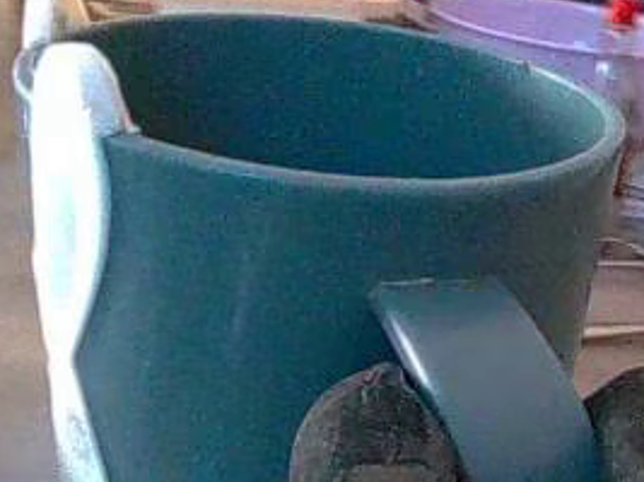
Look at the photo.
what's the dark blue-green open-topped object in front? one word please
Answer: mug
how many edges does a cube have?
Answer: a cube has 12 edges.
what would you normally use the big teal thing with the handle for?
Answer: holding drinks
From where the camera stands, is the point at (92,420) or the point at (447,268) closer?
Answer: The point at (447,268)
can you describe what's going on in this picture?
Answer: a dark teal mug fills most of the view, with its open rim at the top and its handle facing the camera. a white curved piece runs down its left side, and dark rounded gripper tips are at the bottom by the handle. behind it there's a purple, rounded item and a bit of something red in the top right corner.
